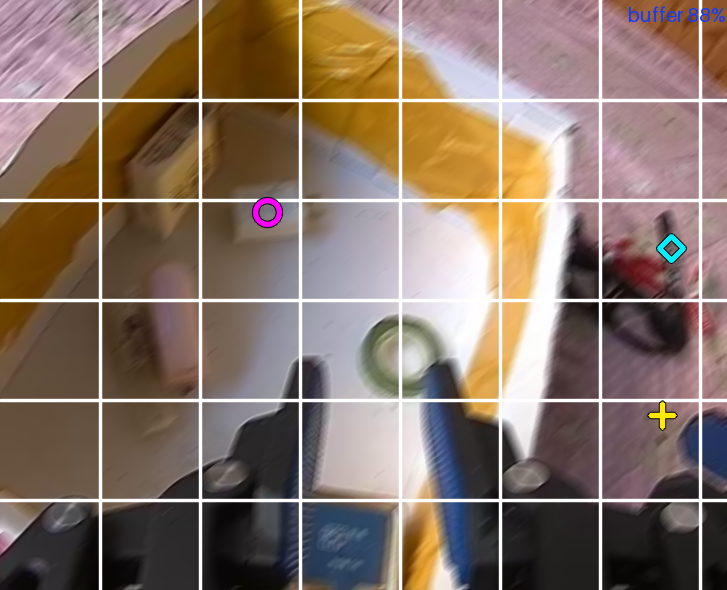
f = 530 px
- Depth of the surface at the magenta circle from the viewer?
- About 31.0 centimetres.
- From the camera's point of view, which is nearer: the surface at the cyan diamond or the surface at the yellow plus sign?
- The surface at the yellow plus sign is closer to the camera.
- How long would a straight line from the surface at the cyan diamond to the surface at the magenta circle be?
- It comes to 35.8 centimetres.
